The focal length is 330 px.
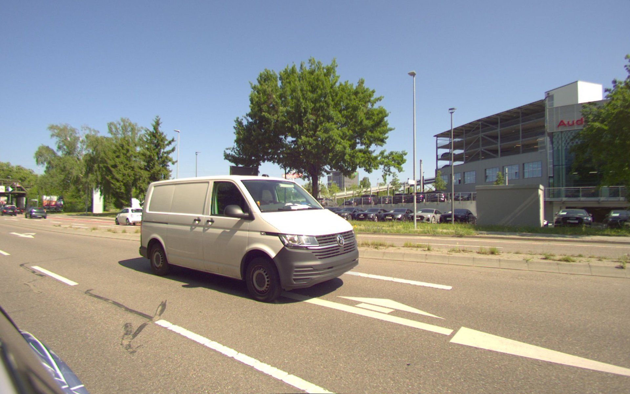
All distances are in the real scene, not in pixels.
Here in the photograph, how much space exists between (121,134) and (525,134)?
285 feet

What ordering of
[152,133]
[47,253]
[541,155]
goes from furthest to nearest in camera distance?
1. [541,155]
2. [152,133]
3. [47,253]

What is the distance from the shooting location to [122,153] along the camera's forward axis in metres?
49.4

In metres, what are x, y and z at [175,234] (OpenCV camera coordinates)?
(-2.51, 0.69, 6.08)

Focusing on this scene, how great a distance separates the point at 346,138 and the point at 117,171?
38052 millimetres

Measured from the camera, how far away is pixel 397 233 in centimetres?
1846

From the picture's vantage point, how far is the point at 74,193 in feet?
231

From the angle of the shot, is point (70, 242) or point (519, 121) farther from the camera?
point (519, 121)

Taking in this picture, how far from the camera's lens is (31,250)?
10.9 metres

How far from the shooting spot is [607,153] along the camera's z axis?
15248 mm

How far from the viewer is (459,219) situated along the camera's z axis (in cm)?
2401

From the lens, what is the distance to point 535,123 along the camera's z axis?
220 feet

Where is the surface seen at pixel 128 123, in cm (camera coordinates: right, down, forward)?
(-3111, -1205, 5599)

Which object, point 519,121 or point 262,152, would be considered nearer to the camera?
point 262,152

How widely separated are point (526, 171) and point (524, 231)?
5914cm

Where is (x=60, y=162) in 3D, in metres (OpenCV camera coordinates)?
(-50.78, -6.72, 66.63)

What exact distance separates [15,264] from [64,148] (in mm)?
76126

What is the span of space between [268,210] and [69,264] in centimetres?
567

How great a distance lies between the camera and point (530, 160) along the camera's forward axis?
218ft

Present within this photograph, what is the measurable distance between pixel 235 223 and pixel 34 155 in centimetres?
8053

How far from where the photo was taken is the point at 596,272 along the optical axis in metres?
6.04

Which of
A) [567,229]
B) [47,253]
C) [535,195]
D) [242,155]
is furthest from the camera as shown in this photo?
[242,155]

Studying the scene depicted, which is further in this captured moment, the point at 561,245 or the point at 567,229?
the point at 567,229
